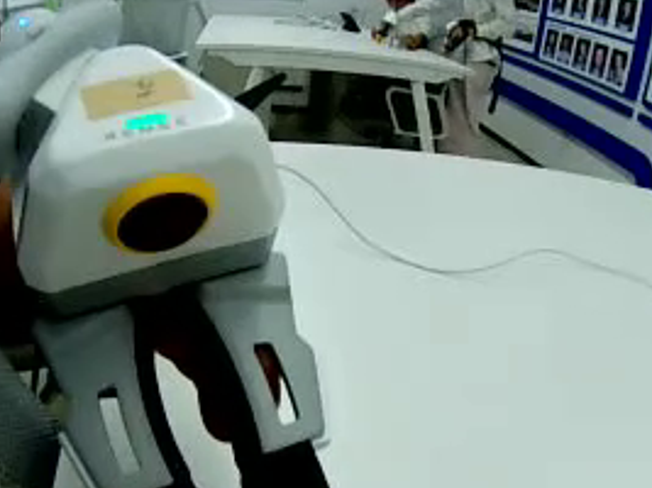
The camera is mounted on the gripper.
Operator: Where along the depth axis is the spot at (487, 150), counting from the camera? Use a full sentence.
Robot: Along the camera's viewing axis, the spot at (487, 150) is 399.3cm out.
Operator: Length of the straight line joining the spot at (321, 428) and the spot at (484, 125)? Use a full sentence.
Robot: Between the spot at (321, 428) and the spot at (484, 125), the distance is 450.5cm.
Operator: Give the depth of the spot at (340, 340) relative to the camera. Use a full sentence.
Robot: The spot at (340, 340) lies at roughly 37.1cm from the camera.
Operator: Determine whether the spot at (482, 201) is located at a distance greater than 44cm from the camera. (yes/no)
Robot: Yes
